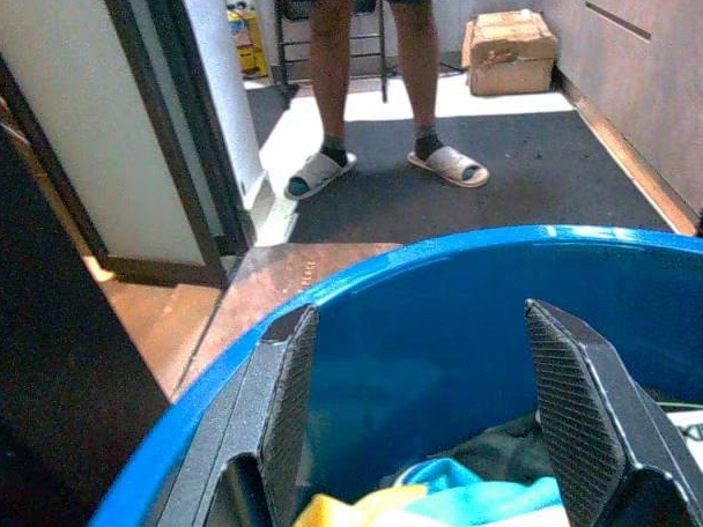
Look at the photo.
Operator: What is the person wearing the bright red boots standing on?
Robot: The person is wearing light-coloured open sandals with dark socks, not red boots, and is standing on a dark mat.
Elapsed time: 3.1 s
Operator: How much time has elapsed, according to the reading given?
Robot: The elapsed time is 3.1 seconds.
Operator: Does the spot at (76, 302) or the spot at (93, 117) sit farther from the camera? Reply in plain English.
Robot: Between the spot at (76, 302) and the spot at (93, 117), the more distant from the lens is the spot at (93, 117).
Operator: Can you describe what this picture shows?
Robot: A gripper's two dark ridged fingers reach over a blue container with colourful fabric inside, while a person in sandals stands on a dark mat in the background near a cardboard box.
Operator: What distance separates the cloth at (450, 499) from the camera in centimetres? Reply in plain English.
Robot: In camera coordinates, the cloth at (450, 499) has a depth of 20 centimeters.
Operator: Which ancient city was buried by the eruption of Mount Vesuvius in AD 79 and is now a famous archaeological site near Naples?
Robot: That city is Pompeii.
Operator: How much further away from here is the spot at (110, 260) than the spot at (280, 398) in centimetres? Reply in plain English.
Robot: The distance from the camera to the spot at (110, 260) minus the distance to the spot at (280, 398) comes out to 98 centimeters.
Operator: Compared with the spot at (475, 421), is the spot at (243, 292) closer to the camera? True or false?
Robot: false
